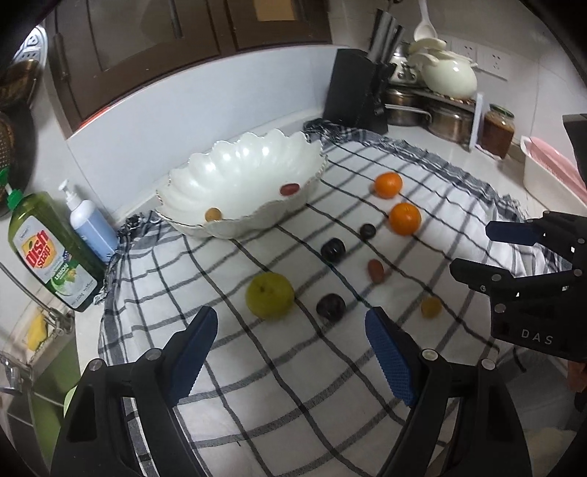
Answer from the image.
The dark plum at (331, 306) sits 0.207 m from the camera.
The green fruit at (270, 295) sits 0.204 m from the camera.
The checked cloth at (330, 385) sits 0.174 m from the camera.
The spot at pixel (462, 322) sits 0.181 m from the camera.
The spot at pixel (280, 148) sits 0.406 m from the camera.
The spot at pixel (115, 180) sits 0.317 m from the camera.
